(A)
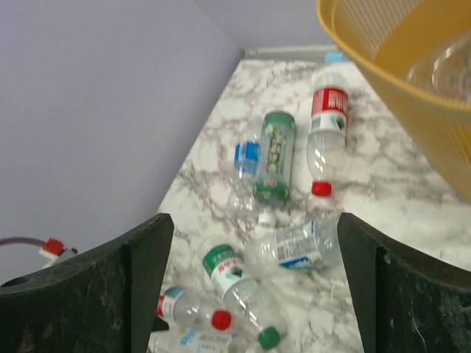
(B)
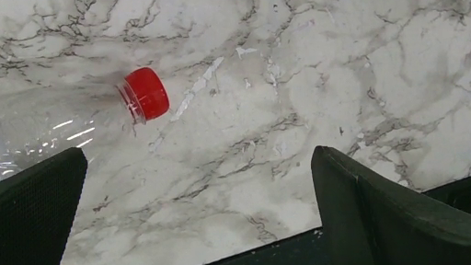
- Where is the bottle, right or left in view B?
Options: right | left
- left
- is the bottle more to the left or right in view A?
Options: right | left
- right
